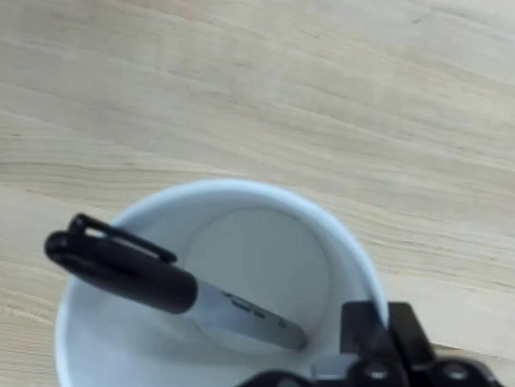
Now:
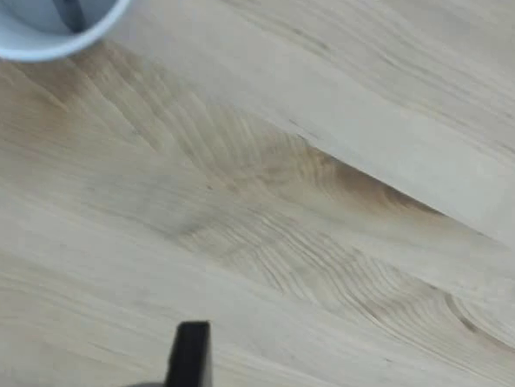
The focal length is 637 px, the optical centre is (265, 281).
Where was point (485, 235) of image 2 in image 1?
[498, 357]
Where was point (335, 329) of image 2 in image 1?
out of view
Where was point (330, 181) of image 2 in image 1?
hidden
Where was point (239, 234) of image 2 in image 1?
out of view
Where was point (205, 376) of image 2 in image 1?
on the gripper
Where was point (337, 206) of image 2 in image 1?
hidden
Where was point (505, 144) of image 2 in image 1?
[496, 281]
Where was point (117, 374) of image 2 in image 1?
out of view
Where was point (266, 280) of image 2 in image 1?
out of view
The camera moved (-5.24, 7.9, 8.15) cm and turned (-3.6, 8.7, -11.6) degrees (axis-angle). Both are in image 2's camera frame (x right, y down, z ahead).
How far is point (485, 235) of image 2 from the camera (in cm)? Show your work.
Match in image 1: (498, 357)
Lens distortion: small
With the camera's turn undone = (498, 357) rotated by (3.6, -8.7, 11.6) degrees = (378, 348)
Parallax in y = 348 - 235 = 113 px
Pixels from centre = 348 - 281 = 67 px
Depth = (focal length × move down - pixels from centre × move ahead) / parallax = (637 × 7.9 - 67 × 8.15) / 113 = (5032.3 - 546.05) / 113 = 4486.25 / 113 = 39.7 cm
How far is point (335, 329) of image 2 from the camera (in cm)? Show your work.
Match in image 1: out of view, so can't triangulate
Depth ≈ 39.7 cm
